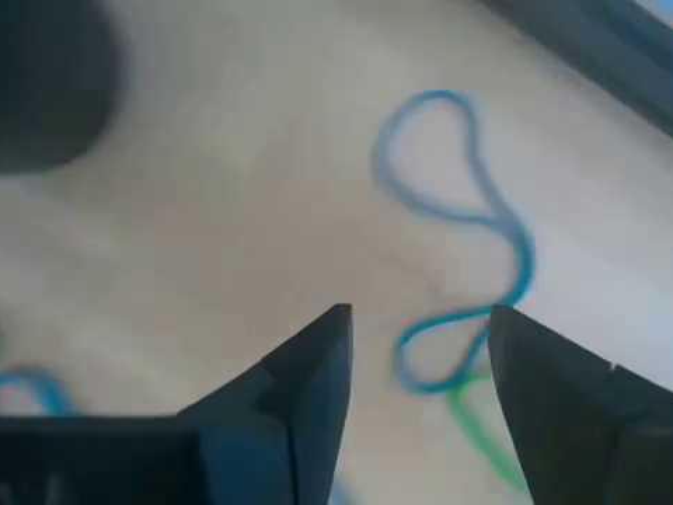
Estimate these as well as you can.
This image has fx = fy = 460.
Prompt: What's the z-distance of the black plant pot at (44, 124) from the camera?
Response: 14.0cm

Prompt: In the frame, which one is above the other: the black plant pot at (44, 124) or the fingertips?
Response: the black plant pot at (44, 124)

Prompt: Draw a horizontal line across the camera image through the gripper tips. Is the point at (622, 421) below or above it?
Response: below

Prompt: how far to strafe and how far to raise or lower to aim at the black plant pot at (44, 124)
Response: 11.4cm to the left, 4.3cm up

